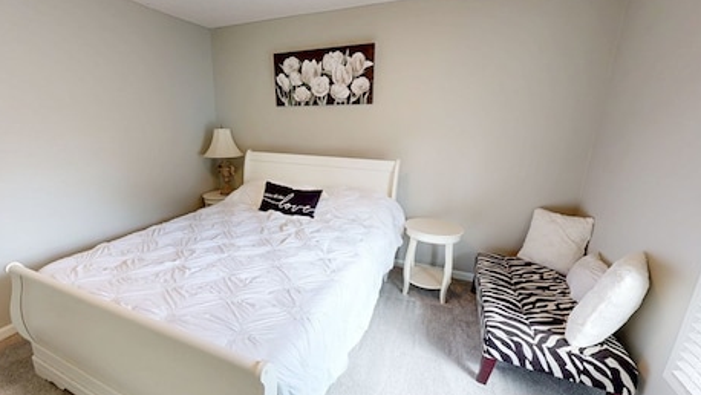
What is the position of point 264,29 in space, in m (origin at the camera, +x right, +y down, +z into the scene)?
(-0.87, -1.61, 3.10)

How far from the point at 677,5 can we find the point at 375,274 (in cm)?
201

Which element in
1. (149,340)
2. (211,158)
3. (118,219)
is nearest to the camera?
(149,340)

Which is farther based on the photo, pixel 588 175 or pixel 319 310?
pixel 588 175

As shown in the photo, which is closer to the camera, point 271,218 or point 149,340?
point 149,340

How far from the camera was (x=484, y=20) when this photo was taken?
2640 millimetres

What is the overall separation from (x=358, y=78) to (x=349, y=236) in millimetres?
1458

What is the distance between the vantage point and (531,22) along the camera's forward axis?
2579 mm

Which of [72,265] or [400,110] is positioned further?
[400,110]

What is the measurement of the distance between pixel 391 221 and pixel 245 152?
1785mm

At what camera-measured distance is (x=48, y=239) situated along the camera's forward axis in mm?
1988

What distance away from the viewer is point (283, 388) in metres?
1.05

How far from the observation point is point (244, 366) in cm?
95

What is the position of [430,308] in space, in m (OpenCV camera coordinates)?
(0.57, 0.84, 2.61)

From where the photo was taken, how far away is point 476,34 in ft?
8.77

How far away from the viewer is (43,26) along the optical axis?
6.06ft

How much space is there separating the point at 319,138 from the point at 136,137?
5.36ft

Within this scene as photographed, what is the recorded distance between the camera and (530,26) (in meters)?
2.59

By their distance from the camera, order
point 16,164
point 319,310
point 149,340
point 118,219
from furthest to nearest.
point 118,219 > point 16,164 > point 319,310 > point 149,340

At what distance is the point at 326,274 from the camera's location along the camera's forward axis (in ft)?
5.62

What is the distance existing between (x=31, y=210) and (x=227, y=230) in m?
1.30

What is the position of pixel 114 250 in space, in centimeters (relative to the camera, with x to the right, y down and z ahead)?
(-143, 32, 177)

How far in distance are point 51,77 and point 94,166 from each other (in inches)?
25.9
